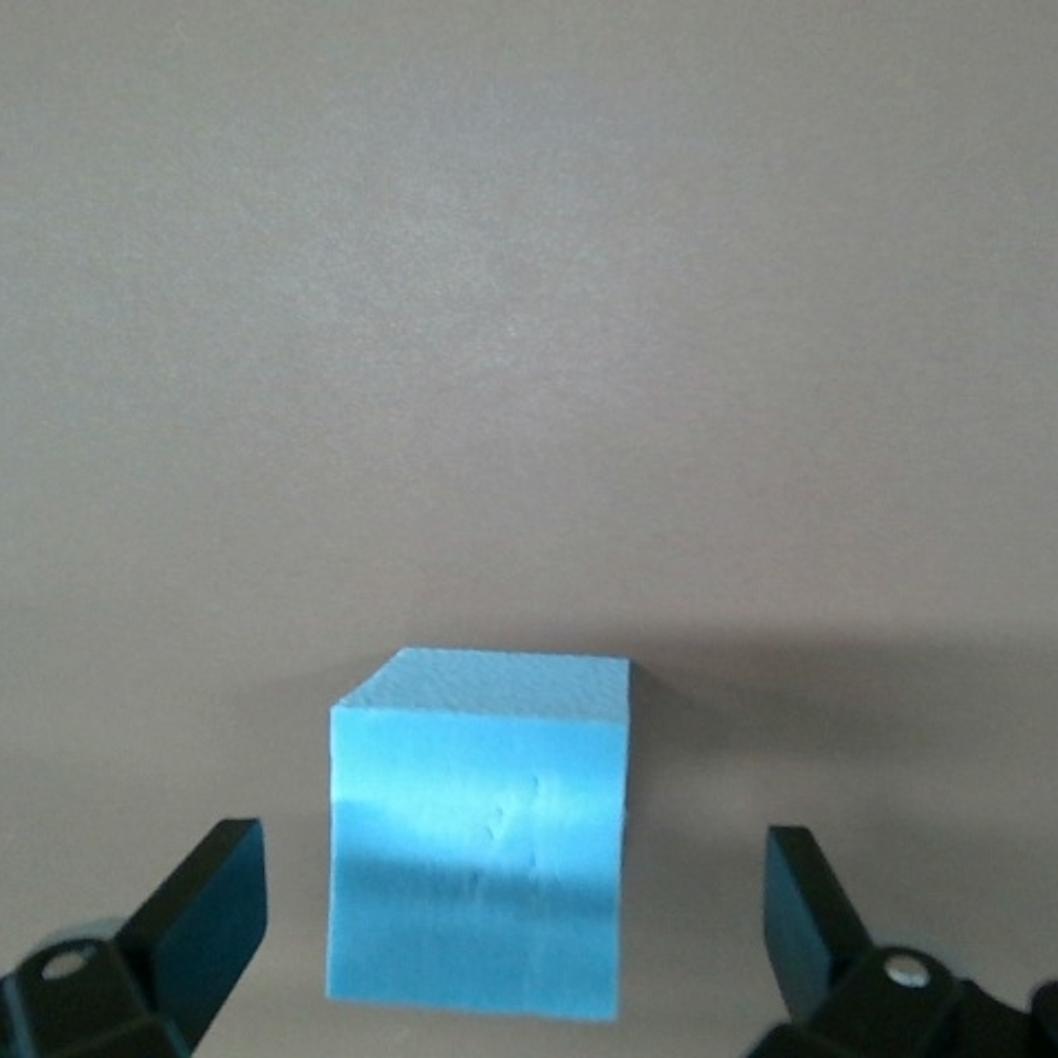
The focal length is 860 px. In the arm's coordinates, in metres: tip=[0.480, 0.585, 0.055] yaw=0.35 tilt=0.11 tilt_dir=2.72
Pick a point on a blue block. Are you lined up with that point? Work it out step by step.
Blue block: pixel (477, 759)
Going straight down, the gripper lands at: (522, 842)
Gap right in the image ≈ -0.007 m
Gap up in the image ≈ 0.018 m
Image right, in the arm's axes = (cos(yaw), sin(yaw)) = (cos(0.35), sin(0.35)) = (0.939, 0.343)
Image up, in the arm's axes = (-sin(yaw), cos(yaw)) = (-0.343, 0.939)
Move = gap right · image right + gap up · image up = -0.007 · (0.939, 0.343) + 0.018 · (-0.343, 0.939) = (-0.013, 0.015) m
New position = tip + move = (0.480, 0.585) + (-0.013, 0.015) = (0.467, 0.600) m
Length of the move = √((-0.013)² + 0.015²) = 0.01985 m
Lined up (within 0.02 m)? 0.01985 < 0.02, so yes
